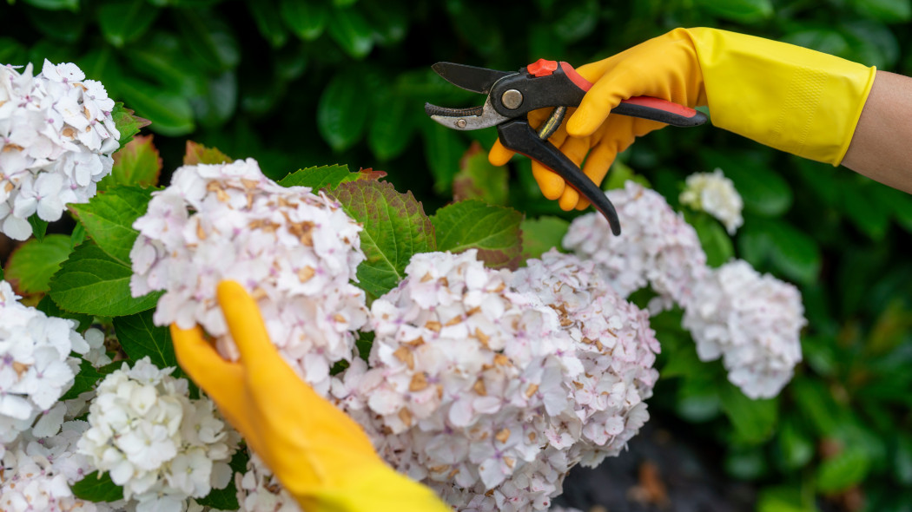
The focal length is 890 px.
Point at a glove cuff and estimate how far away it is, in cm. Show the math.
Pixel: (782, 92)
Edges: (697, 57), (856, 123)
Apparent size = √((856 − 697)² + (123 − 57)²) = 172 px
Real size ≈ 13.3 cm
Distance = focal length × real size ÷ apparent size = 890 × 13.3 ÷ 172 = 68.8 cm
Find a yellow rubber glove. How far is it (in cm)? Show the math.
Pixel: (718, 83)
Edges: (492, 148), (872, 77)
Apparent size = √((872 − 492)² + (148 − 77)²) = 387 px
Real size ≈ 29.9 cm
Distance = focal length × real size ÷ apparent size = 890 × 29.9 ÷ 387 = 68.8 cm
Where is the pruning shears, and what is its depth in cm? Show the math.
Pixel: (533, 97)
Edges: (426, 103), (703, 122)
Apparent size = √((703 − 426)² + (122 − 103)²) = 278 px
Real size ≈ 20.2 cm
Distance = focal length × real size ÷ apparent size = 890 × 20.2 ÷ 278 = 64.7 cm
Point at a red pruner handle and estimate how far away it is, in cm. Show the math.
Pixel: (627, 105)
Edges: (529, 65), (703, 123)
Apparent size = √((703 − 529)² + (123 − 65)²) = 183 px
Real size ≈ 13.1 cm
Distance = focal length × real size ÷ apparent size = 890 × 13.1 ÷ 183 = 63.7 cm
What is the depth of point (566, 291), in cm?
59.4
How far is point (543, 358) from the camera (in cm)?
50.5
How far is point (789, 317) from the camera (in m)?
0.912
